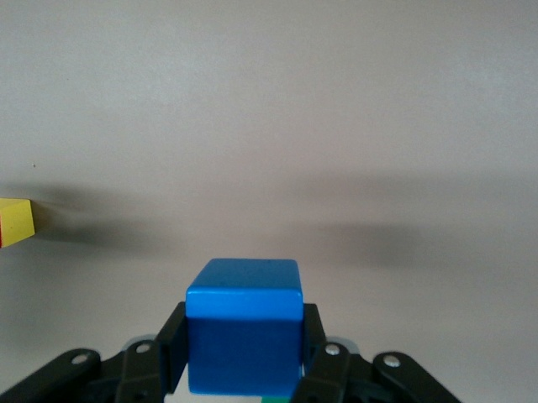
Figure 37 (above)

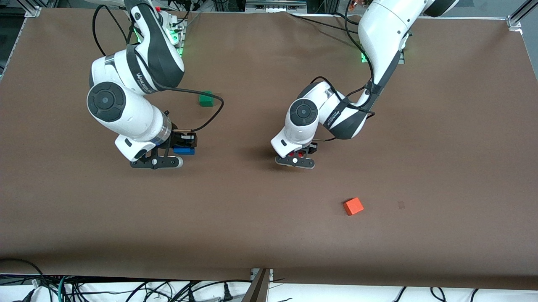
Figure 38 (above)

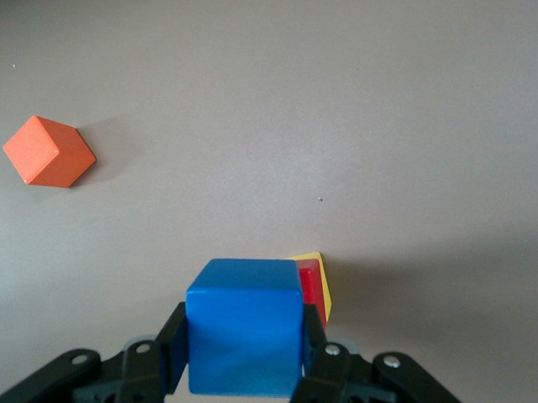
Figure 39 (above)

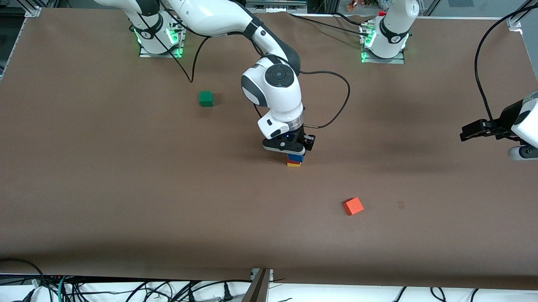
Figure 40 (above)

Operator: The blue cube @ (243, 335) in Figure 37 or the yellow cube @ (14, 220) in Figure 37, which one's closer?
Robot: That would be the blue cube.
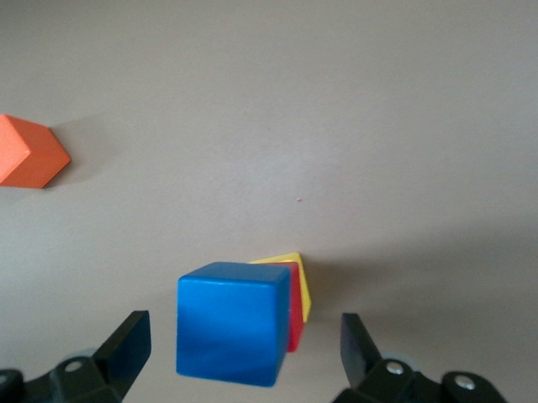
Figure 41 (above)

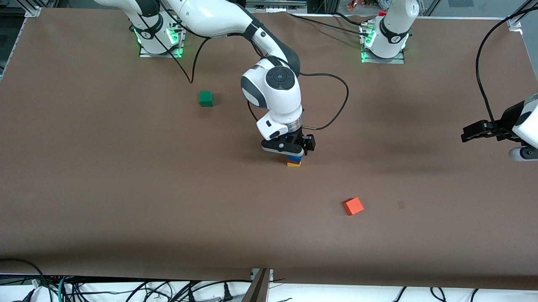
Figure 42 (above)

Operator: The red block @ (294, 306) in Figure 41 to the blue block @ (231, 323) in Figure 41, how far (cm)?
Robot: They're about 5.7 centimetres apart.
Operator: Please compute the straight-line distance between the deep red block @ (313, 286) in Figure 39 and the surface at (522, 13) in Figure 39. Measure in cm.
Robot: About 28.0 centimetres apart.
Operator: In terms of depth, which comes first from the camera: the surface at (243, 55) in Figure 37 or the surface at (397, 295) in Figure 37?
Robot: The surface at (243, 55) in Figure 37, it seems.
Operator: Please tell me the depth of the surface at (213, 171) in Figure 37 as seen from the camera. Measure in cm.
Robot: Approximately 40.6 centimetres.
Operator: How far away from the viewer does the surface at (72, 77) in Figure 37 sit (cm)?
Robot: The surface at (72, 77) in Figure 37 sits about 38.9 centimetres away.
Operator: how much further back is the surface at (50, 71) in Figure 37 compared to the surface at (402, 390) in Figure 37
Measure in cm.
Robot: It's 29.6 centimetres deeper.
